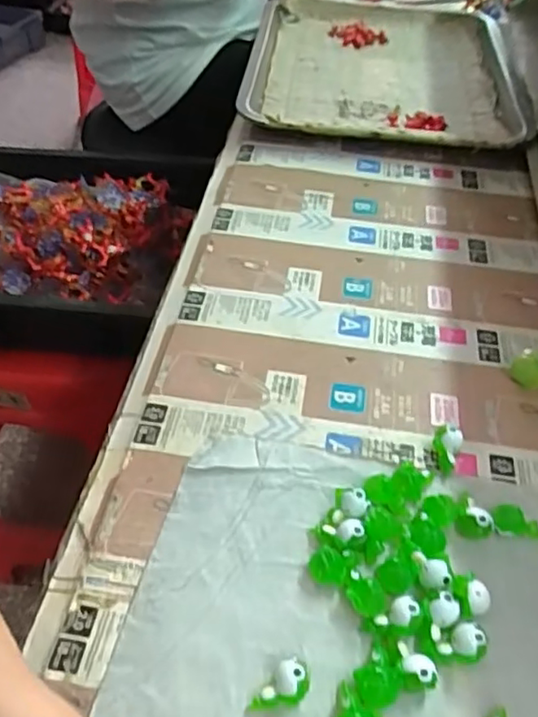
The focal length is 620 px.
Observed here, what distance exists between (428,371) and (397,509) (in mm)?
101

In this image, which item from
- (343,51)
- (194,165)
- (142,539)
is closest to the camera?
(142,539)

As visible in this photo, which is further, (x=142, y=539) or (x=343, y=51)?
(x=343, y=51)

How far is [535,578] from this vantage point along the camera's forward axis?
0.284 metres

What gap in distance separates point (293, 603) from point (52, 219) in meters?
0.601

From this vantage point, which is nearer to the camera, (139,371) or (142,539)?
(142,539)

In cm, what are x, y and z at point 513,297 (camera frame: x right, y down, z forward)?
(16.5, -4.1, 42.0)

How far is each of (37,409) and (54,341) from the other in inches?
3.67

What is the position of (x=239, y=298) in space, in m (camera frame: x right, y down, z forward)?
(-0.019, -0.039, 0.407)

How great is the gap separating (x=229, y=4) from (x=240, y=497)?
0.903 m

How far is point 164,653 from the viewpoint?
260 millimetres

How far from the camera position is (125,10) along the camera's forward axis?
35.79 inches

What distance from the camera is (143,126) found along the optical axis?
1.100 metres

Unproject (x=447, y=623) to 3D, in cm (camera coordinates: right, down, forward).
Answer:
(7.6, 11.4, 26.7)

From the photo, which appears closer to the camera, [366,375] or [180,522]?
[180,522]

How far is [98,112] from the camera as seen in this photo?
1143 mm

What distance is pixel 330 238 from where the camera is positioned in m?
0.455

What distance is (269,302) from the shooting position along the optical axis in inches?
16.00

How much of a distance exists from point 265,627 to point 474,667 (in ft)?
0.291

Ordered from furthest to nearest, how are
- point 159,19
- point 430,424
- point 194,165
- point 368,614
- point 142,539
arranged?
point 159,19 > point 194,165 > point 430,424 > point 142,539 > point 368,614

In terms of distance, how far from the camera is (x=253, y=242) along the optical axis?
0.449 m

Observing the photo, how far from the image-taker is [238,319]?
0.397 m

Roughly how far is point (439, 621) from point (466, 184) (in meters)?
0.360
